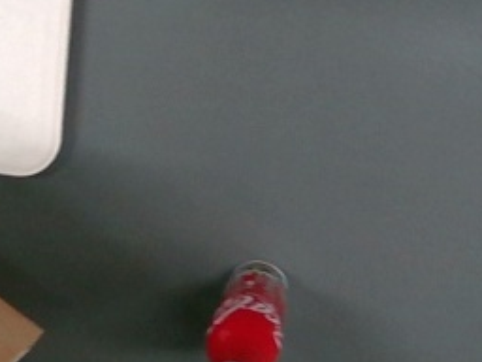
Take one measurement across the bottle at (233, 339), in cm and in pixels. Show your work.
True size ≈ 5.2 cm
Opposite edges: (205, 338), (280, 343)
Size in pixels = √((280 − 205)² + (343 − 338)²) = 75 px
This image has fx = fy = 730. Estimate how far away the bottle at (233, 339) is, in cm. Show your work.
Depth = focal length × true size / size in pixels = 730 × 5.2 / 75 = 50.6 cm
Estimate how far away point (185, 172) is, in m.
0.611
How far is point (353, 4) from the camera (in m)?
0.588
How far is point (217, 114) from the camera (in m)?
0.603
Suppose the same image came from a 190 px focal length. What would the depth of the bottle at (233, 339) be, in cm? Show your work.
Depth = focal length × true size / size in pixels = 190 × 5.2 / 75 = 13.2 cm
